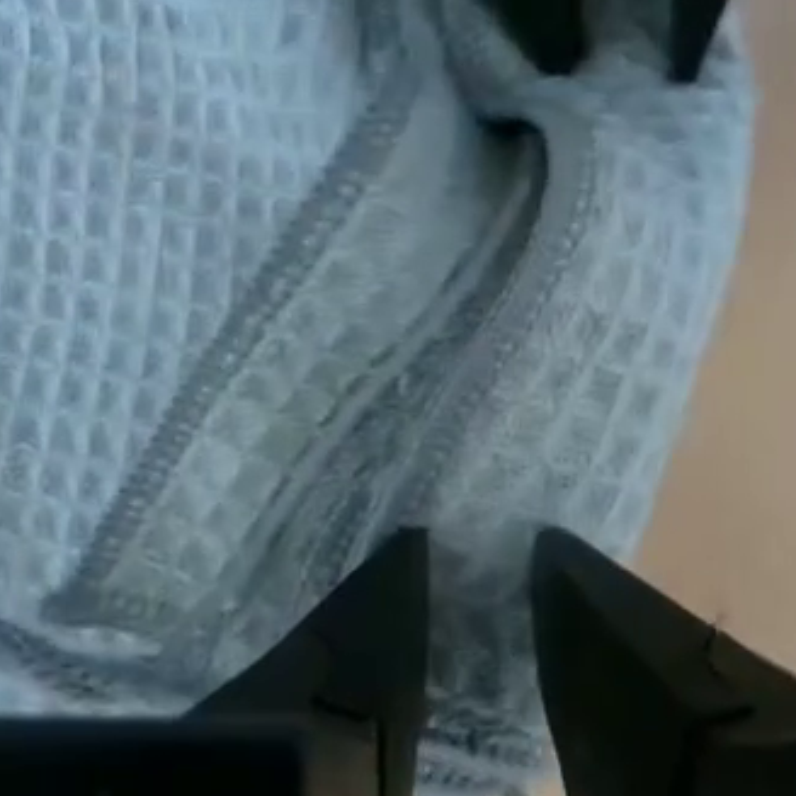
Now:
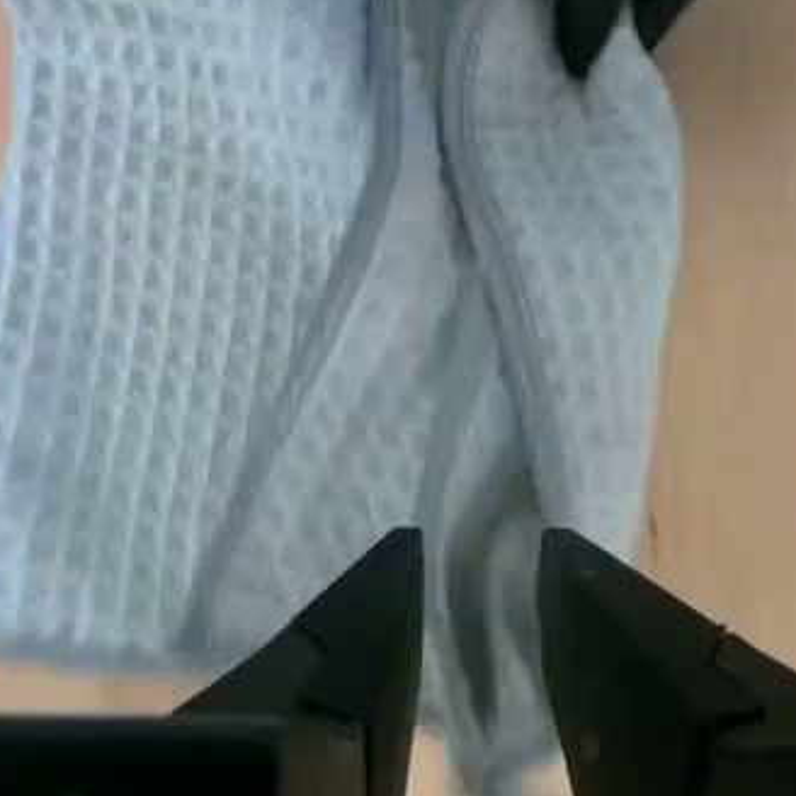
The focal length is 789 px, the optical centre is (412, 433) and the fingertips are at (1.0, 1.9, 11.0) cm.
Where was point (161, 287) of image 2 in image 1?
[104, 277]
